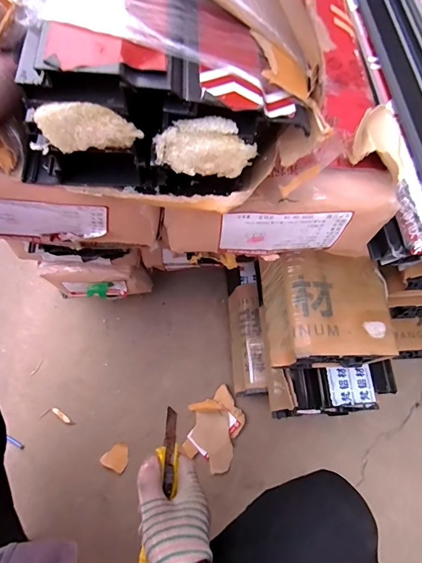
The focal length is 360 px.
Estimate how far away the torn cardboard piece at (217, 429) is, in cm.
73.7
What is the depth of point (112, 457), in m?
0.705
